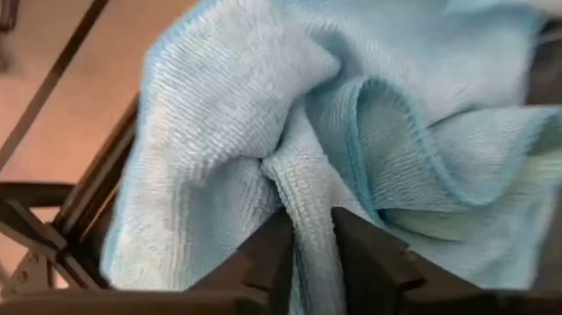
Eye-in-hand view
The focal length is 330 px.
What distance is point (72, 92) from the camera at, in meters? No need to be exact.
That's 1.41 meters.
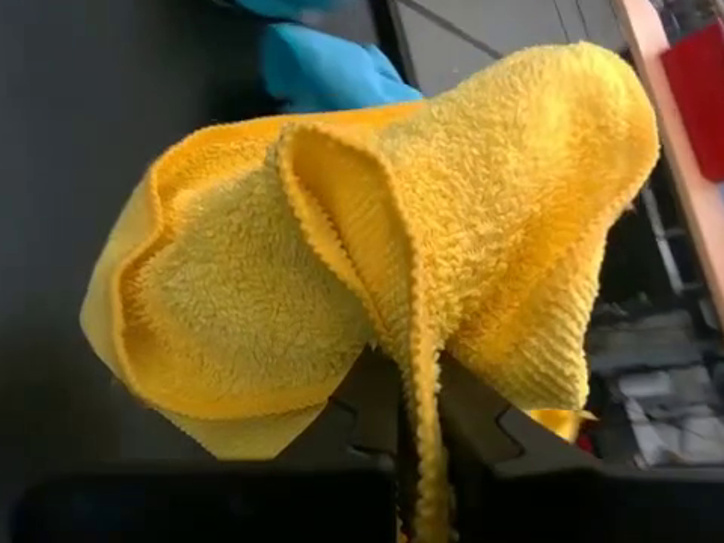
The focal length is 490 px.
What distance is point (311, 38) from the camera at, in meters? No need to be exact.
That's 0.35 meters.
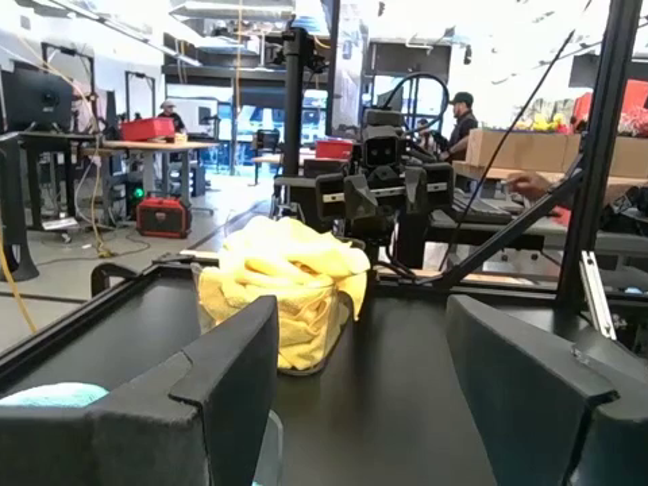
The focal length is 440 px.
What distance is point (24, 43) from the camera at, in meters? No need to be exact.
That's 4.86 meters.
